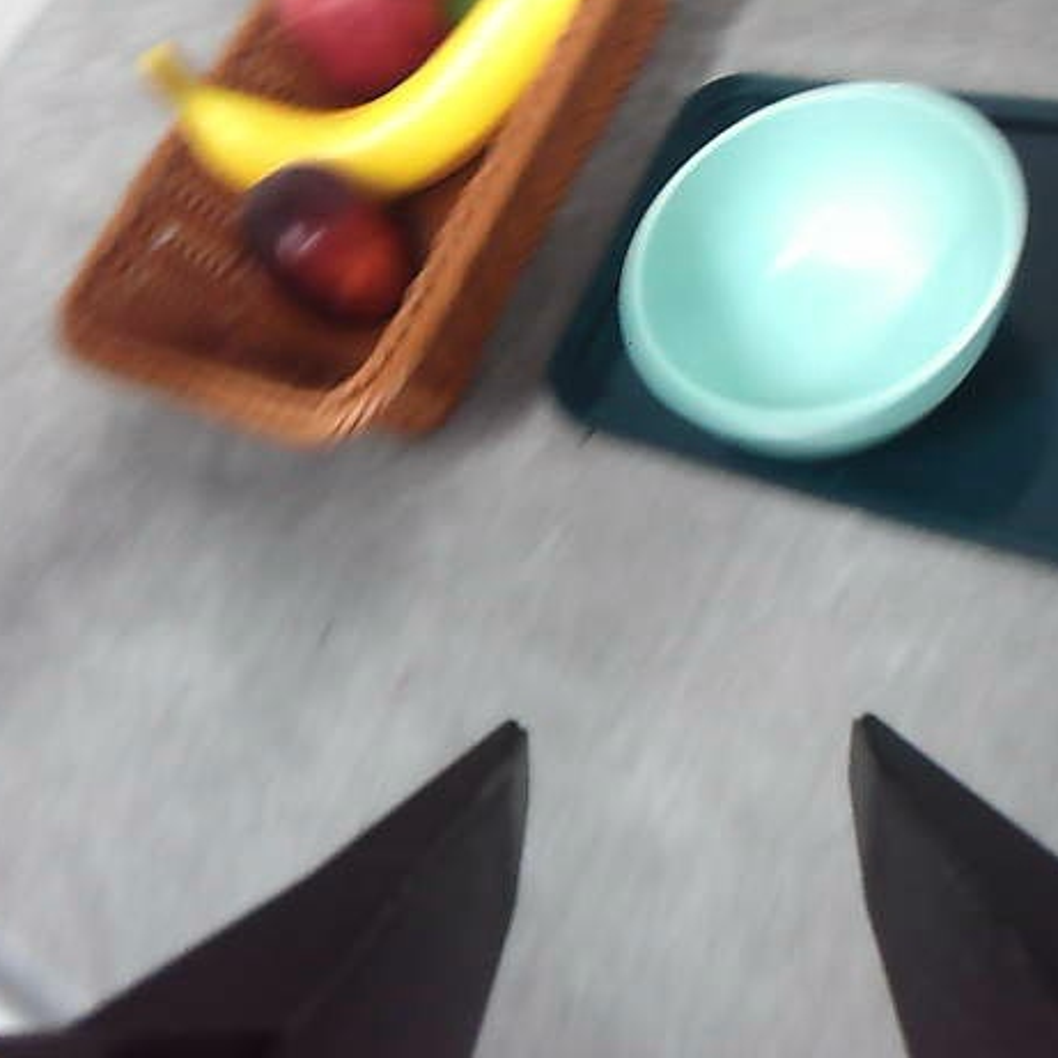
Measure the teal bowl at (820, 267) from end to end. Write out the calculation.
Physical size ≈ 12.5 cm
Endpoints: (682, 414), (981, 115)
Apparent size = √((981 - 682)² + (414 - 115)²) = 423 px
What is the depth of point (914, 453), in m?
0.336
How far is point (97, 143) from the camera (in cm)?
59.7
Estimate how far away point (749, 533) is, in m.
0.349
